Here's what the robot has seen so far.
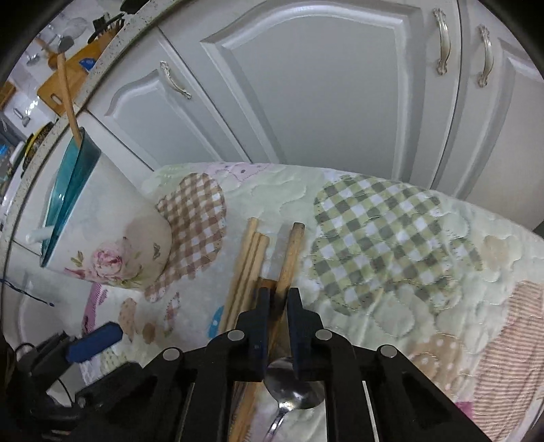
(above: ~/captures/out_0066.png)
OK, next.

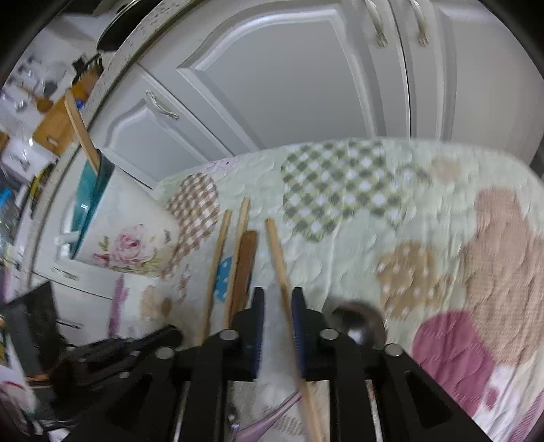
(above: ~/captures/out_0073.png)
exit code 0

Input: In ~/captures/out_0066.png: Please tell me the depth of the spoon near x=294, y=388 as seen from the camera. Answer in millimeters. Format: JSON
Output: {"estimate_mm": 90}
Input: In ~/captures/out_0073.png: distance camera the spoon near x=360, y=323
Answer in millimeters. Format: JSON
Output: {"estimate_mm": 99}
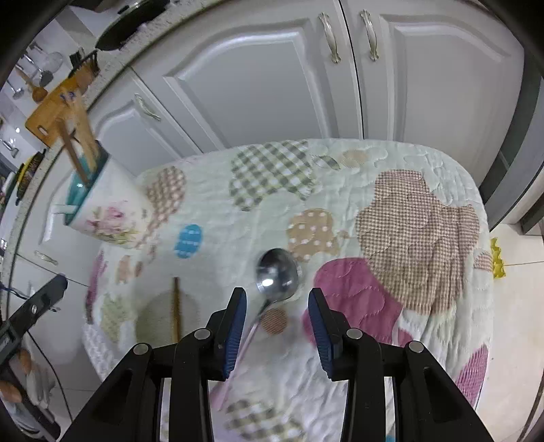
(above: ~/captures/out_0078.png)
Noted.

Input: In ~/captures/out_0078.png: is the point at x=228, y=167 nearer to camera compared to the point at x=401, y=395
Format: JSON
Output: {"estimate": false}
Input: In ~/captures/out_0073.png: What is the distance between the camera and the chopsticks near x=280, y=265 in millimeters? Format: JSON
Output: {"estimate_mm": 158}
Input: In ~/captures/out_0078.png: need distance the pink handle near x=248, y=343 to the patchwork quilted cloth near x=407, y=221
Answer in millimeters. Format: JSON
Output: {"estimate_mm": 168}
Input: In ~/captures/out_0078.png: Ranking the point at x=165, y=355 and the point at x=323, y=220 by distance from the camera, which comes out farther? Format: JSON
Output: {"estimate": "point at x=323, y=220"}
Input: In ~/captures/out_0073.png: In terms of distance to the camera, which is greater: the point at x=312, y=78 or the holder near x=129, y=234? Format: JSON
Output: {"estimate": "point at x=312, y=78"}
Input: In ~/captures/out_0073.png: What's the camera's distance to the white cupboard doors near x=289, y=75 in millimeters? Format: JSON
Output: {"estimate_mm": 281}
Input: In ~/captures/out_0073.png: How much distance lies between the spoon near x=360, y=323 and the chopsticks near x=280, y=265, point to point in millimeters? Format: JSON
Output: {"estimate_mm": 76}
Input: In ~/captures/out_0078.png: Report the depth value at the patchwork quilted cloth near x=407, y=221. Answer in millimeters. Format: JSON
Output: {"estimate_mm": 150}
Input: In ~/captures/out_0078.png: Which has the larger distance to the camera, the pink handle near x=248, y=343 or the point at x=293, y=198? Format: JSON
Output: {"estimate": "point at x=293, y=198"}
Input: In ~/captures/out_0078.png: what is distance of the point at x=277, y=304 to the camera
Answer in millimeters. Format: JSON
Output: {"estimate_mm": 164}
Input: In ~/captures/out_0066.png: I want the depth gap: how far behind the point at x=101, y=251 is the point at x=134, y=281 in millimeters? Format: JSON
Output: {"estimate_mm": 45}
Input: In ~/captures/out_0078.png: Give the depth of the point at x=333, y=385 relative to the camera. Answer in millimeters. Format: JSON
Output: {"estimate_mm": 122}
